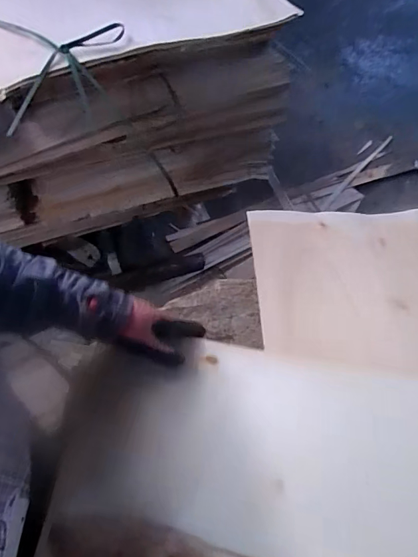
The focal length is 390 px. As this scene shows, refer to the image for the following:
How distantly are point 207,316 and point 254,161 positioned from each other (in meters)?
0.66

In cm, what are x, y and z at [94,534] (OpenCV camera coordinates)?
(-11.1, 24.5, 38.1)

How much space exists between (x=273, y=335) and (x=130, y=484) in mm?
256

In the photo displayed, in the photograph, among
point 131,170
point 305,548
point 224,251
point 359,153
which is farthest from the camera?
point 359,153

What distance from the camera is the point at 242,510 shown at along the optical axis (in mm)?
404

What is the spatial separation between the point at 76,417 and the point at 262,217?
0.44 metres

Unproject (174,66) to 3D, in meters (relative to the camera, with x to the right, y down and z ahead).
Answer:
(-0.079, -0.479, 0.861)

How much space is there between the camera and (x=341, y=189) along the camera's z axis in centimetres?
185.9

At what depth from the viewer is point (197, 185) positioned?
41.01 inches

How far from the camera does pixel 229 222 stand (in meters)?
1.52

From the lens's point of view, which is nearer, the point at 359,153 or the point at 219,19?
the point at 219,19

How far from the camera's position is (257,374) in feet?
1.54

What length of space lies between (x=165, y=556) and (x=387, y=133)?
2.16m

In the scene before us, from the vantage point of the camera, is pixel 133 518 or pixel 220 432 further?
pixel 220 432

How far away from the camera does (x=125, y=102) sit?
2.663 ft

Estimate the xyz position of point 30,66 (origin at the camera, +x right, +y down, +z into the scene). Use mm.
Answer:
(-341, -408, 703)

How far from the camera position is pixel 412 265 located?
62.4 cm

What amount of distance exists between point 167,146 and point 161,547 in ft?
2.56

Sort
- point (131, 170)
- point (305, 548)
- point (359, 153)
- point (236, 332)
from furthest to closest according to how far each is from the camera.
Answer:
point (359, 153)
point (131, 170)
point (236, 332)
point (305, 548)

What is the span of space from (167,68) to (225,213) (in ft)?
2.32

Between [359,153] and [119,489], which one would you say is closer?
[119,489]

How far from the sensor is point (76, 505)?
15.32 inches

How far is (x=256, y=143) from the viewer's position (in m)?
1.06
